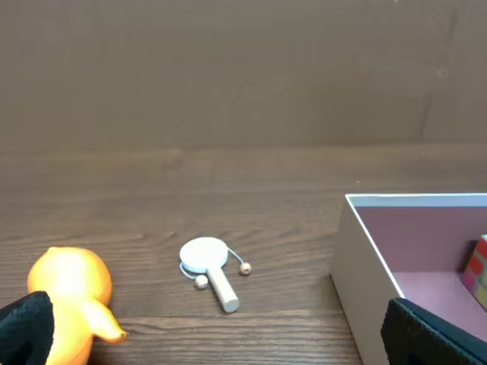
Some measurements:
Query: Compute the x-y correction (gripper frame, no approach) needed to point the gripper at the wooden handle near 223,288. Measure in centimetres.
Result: 0.1 cm right, 14.1 cm down
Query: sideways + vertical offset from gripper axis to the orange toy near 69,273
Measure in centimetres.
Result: 11.8 cm left, 10.2 cm down
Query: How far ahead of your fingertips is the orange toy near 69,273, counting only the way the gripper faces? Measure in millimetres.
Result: 136 mm
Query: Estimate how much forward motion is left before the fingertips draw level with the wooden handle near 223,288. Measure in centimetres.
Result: 16.3 cm
